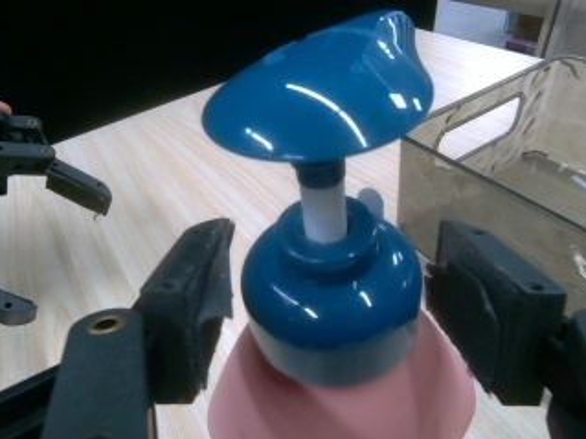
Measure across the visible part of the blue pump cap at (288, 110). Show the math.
Physical span ≈ 3.2 cm
Edges: (212, 138), (419, 63)
Span in pixels = √((419 - 212)² + (138 - 63)²) = 220 px
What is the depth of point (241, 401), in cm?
10.0
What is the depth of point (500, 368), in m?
0.070
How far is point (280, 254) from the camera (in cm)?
7.7
